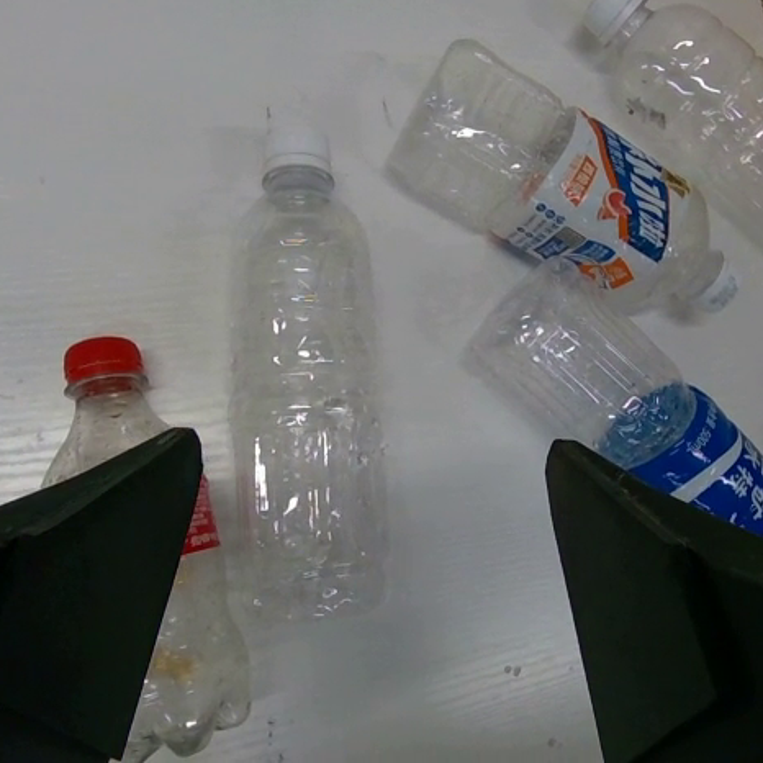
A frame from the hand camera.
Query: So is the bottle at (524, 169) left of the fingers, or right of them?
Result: right
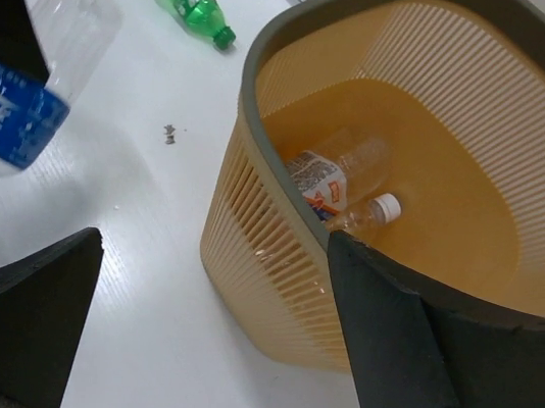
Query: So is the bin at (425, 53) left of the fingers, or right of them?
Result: right
